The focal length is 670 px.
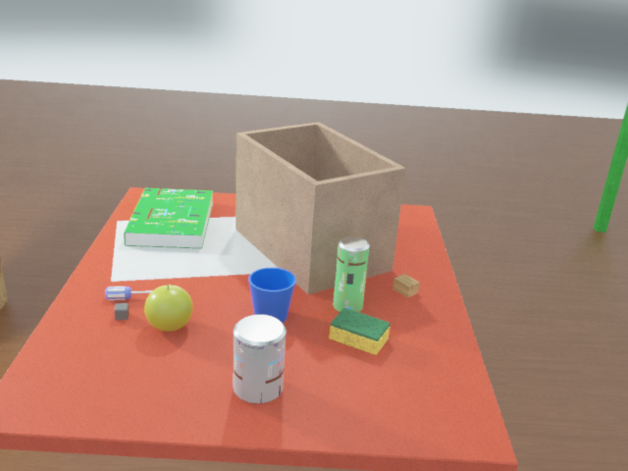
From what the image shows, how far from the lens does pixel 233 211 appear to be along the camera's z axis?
155.7 cm

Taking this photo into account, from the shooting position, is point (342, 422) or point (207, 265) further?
point (207, 265)

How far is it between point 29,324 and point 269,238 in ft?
5.606

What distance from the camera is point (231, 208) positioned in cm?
157.0

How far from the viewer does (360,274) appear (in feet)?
3.817

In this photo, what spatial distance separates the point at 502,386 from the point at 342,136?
1.484 metres

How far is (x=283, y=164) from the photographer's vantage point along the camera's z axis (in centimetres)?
123.5

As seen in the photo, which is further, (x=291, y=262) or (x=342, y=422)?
(x=291, y=262)

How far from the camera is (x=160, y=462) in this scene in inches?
81.33

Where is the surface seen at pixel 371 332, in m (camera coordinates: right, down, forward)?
(0.094, 0.157, 1.099)

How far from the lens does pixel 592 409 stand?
2408mm

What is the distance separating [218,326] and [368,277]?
0.330 m

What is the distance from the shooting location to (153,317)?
3.570 ft

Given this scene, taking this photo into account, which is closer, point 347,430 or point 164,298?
point 347,430

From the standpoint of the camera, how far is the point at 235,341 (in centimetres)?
95.0

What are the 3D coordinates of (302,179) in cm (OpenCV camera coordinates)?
(-2.0, -9.9, 118.6)

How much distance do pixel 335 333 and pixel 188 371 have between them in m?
0.247
